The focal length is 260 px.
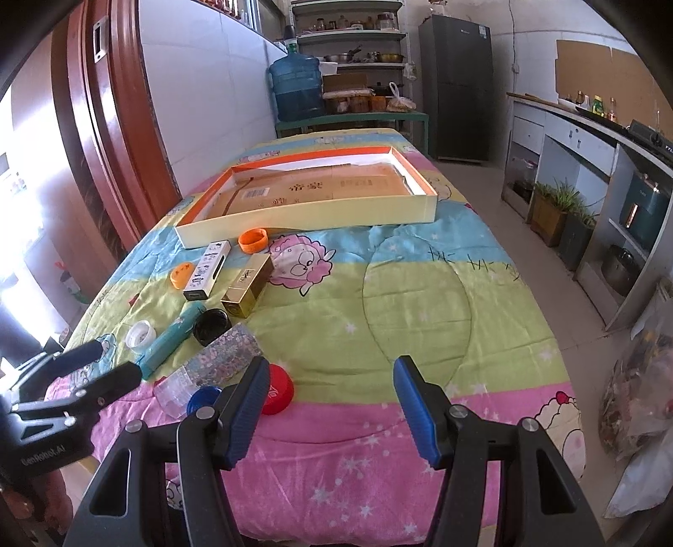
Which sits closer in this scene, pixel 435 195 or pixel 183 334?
pixel 183 334

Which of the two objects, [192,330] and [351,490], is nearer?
[351,490]

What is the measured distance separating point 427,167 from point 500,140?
2253 millimetres

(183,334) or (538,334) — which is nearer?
(538,334)

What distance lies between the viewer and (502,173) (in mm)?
1810

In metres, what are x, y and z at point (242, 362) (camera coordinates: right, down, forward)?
(-0.060, 0.044, 0.154)

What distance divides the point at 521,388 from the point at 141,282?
1.228 ft

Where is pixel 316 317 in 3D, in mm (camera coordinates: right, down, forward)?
(-13, 17, 182)

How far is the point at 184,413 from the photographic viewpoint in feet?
0.436

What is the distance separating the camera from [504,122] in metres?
1.553

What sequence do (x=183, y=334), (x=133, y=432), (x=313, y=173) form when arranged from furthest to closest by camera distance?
(x=313, y=173)
(x=183, y=334)
(x=133, y=432)

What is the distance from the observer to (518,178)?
1.217 m

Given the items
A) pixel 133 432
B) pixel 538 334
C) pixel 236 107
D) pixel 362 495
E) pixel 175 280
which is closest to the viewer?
pixel 133 432

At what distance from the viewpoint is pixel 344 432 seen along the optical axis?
12.3cm

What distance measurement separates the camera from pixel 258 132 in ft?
2.923

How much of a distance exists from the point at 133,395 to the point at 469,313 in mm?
264

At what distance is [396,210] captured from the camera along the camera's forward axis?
9.91 inches

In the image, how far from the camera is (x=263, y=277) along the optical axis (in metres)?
0.210

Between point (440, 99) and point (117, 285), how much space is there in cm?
241.8

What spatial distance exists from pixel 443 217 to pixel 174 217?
40.8cm

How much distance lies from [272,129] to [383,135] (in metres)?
0.735

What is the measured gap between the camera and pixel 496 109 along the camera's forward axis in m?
1.559

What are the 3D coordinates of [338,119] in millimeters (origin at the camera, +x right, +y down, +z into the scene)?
(18, -901, 1109)
